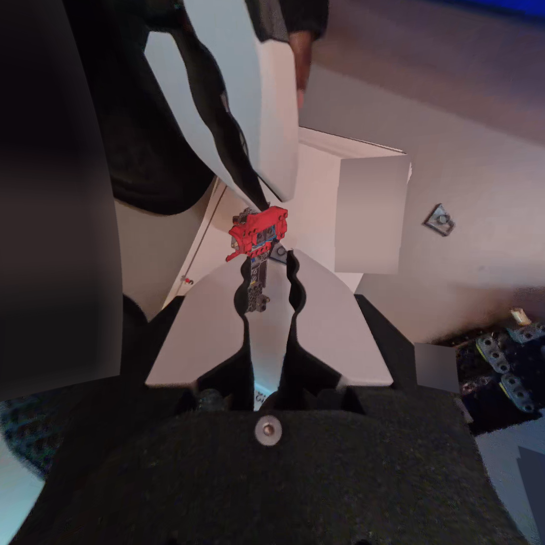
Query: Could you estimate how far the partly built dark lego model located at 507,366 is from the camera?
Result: It's 13.0 cm away.
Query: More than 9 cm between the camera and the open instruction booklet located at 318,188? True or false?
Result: True.
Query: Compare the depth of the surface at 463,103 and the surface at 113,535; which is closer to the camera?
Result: The surface at 113,535 is closer to the camera.
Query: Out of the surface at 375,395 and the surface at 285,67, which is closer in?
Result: That's the surface at 375,395.
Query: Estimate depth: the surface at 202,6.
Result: Estimated at 7.9 cm.
